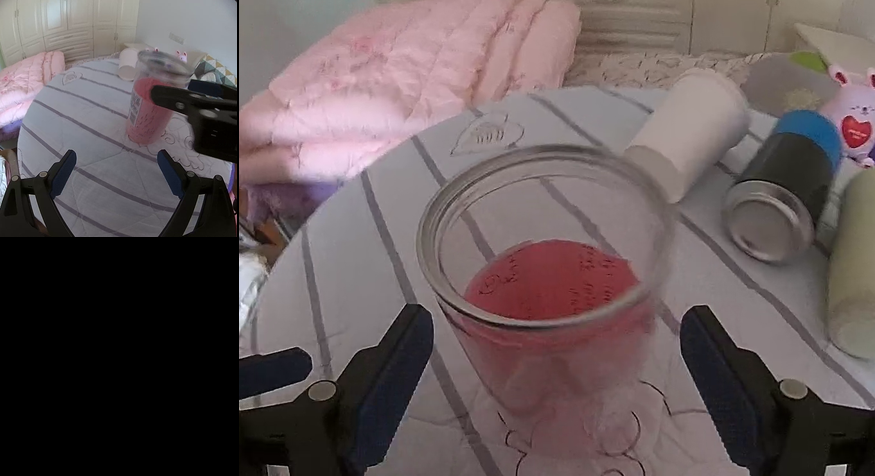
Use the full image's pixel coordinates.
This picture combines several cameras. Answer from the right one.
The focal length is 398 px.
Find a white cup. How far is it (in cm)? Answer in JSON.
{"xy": [691, 136], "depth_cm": 25.4}
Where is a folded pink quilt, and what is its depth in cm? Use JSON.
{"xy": [396, 78], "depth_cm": 86.0}
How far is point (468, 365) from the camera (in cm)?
20.2
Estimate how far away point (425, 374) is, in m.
0.198
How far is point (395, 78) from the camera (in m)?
0.859
